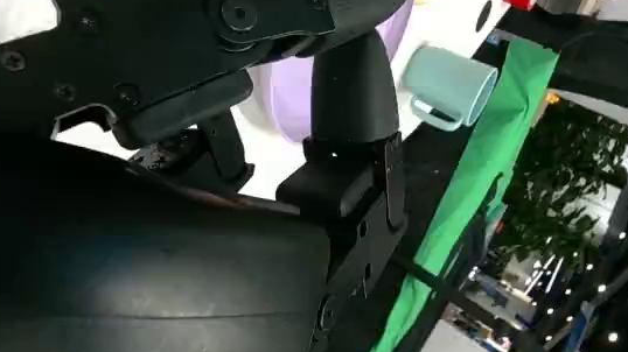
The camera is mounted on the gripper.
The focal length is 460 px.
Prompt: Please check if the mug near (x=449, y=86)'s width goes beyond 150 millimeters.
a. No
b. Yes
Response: a

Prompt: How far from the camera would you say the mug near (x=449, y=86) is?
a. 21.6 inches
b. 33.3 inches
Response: a

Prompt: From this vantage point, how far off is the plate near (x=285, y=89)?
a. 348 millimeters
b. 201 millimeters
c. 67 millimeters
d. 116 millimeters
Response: a

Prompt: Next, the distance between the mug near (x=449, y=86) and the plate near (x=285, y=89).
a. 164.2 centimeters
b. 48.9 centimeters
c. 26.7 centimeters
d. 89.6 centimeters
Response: c

